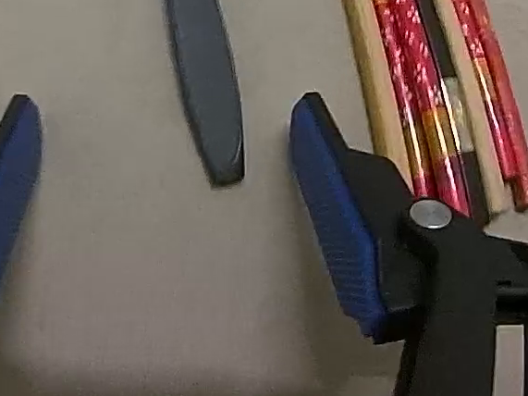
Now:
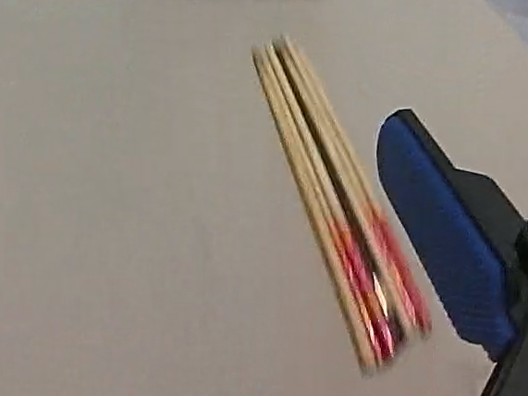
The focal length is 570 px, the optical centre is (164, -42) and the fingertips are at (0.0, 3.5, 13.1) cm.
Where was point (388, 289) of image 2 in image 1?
[466, 102]
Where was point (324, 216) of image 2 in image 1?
out of view
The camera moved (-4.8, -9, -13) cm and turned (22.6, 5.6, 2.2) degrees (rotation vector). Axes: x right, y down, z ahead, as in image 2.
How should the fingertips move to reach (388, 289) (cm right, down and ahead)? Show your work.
In image 1: (466, 102)
Lens distortion: too large to triangulate
Depth ≈ 24.6 cm
Right of the camera ≈ 11.8 cm
Down from the camera ≈ 17.4 cm
From the fingertips = (right, down, depth) - fingertips = (11.8, 17.4, 24.6) - (0.0, 3.5, 13.1) = (11.8, 13.9, 11.5) cm
Between the fingers? no
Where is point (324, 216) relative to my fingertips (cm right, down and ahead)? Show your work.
In image 1: out of view, so can't triangulate
Depth ≈ 28.7 cm
Right of the camera ≈ 9.0 cm
Down from the camera ≈ 14.5 cm
From the fingertips = (right, down, depth) - fingertips = (9.0, 14.5, 28.7) - (0.0, 3.5, 13.1) = (9.0, 11.0, 15.6) cm
Between the fingers? no
